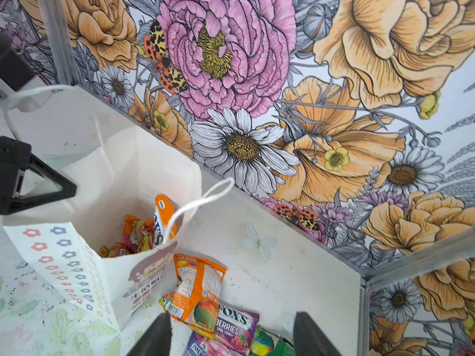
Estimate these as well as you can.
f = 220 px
In a per-half count of items, which half's total, right or left, does the paper bag at 134,169 add to?

Left

In the picture, is moving to the paper bag at 134,169 from the centre a move towards or away from the right edge?

Away from

Fill the blank with right or left so the sentence is correct for the camera view: 'The gripper is not to the ___ of the orange packet at 192,304.'

Left

